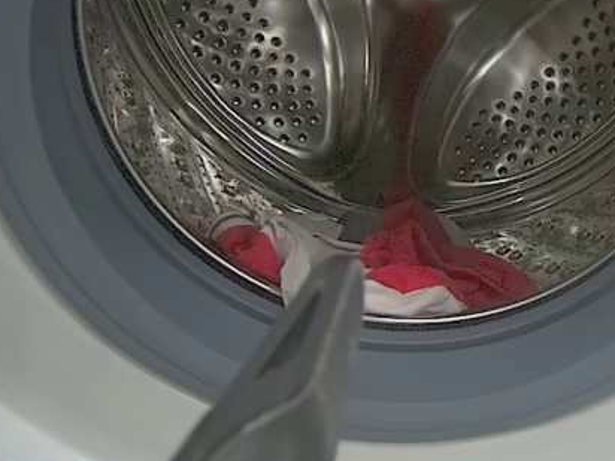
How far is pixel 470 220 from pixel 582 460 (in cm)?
38.5

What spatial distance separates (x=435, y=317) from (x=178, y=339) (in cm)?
15.8

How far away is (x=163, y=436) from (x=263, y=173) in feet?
1.26

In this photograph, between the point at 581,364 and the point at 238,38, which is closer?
the point at 581,364

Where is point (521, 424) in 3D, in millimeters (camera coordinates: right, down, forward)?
(109, 102, 370)

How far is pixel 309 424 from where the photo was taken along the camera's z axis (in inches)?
3.50

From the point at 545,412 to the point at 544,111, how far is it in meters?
0.40

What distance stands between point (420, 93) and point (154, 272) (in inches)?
14.84

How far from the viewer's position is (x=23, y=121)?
1.077 feet

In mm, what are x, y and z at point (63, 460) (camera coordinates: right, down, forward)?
(-118, 116, 415)

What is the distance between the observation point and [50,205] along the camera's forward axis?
13.65 inches

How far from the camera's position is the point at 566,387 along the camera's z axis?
1.159ft

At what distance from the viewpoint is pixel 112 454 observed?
419 millimetres

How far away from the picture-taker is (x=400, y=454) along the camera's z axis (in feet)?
1.30

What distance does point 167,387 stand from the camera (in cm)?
39.4

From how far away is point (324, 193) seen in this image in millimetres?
759

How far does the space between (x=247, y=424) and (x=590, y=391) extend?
0.31 metres

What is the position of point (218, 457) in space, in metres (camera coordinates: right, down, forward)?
(-0.009, 0.024, 0.081)

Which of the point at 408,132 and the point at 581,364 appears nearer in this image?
the point at 581,364

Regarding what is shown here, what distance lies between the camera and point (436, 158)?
72.9cm
